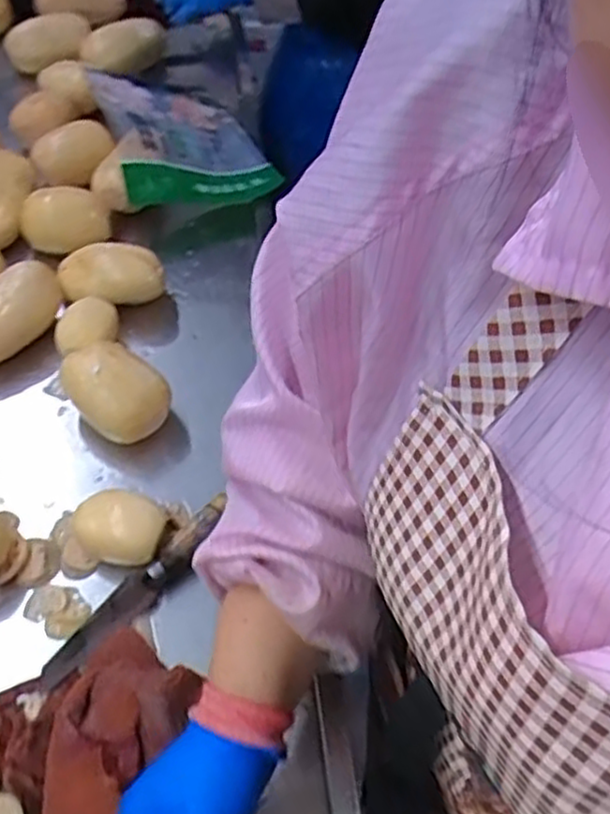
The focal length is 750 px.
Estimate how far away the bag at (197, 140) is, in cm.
96.1
